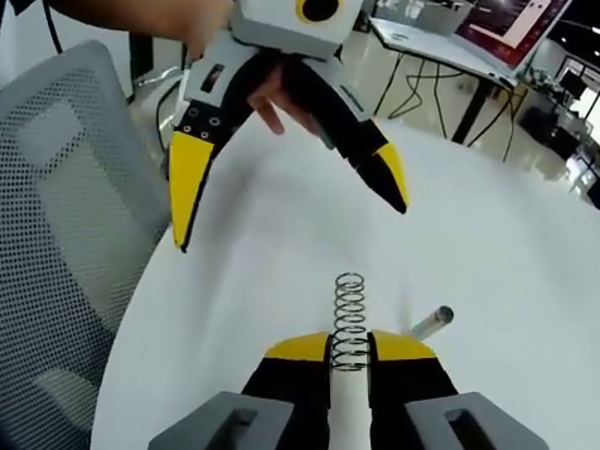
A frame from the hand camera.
the spot at 362,219 range from camera:
253 millimeters
lens-to-spot at 440,61 distance:
327 millimeters
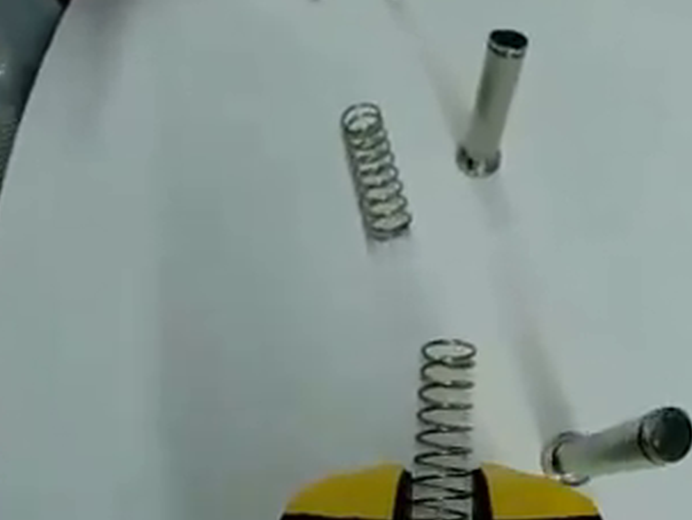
the spot at 388,14 range from camera:
222 millimeters
lens-to-spot at 383,493 distance:
95 millimeters
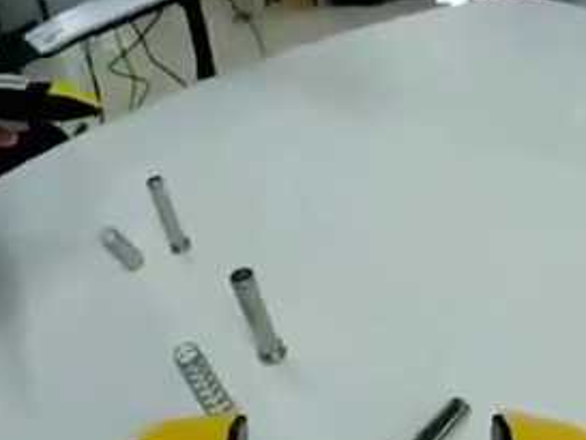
the spot at 33,297 range from camera:
319 millimeters
lens-to-spot at 224,426 distance:
98 millimeters
